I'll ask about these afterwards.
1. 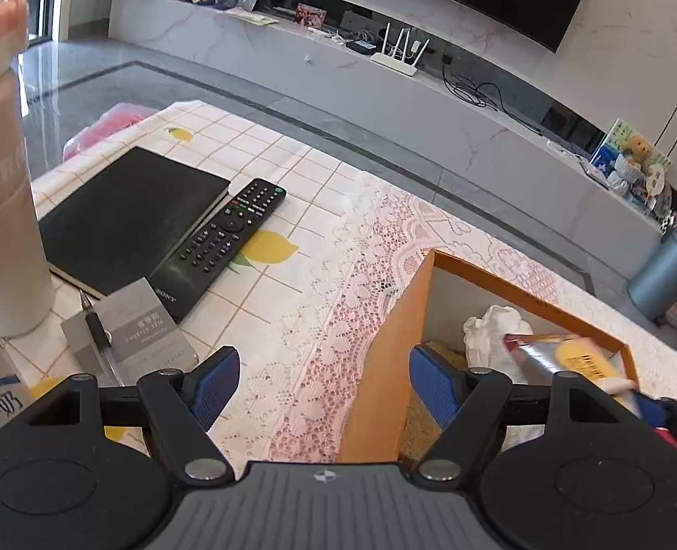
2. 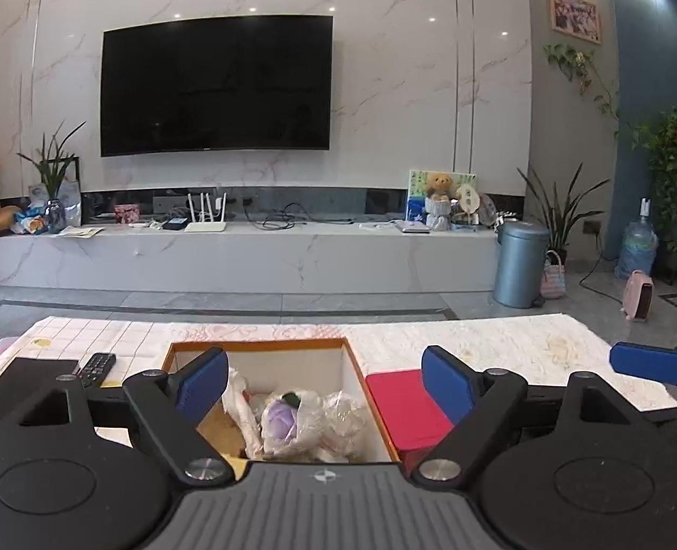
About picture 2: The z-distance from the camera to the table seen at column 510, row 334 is sixty-nine centimetres.
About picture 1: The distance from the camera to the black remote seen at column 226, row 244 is thirty-five centimetres.
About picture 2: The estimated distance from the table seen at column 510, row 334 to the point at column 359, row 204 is one hundred forty-one centimetres.
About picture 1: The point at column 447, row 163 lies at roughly one hundred fifty-eight centimetres from the camera.
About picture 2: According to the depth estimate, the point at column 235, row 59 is one hundred sixty centimetres from the camera.
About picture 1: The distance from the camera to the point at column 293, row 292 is thirty-five centimetres.
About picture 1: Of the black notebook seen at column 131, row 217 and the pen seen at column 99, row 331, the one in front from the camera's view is the pen.
